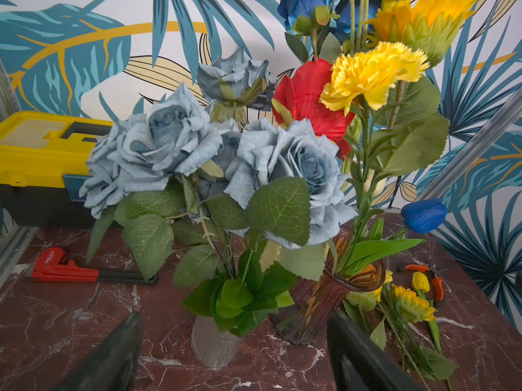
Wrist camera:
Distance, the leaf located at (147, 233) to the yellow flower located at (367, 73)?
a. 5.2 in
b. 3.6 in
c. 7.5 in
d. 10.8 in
c. 7.5 in
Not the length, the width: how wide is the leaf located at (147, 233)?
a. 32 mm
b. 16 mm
a. 32 mm
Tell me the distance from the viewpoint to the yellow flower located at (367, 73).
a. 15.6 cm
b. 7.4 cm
a. 15.6 cm
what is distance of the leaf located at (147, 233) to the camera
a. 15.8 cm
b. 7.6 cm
a. 15.8 cm
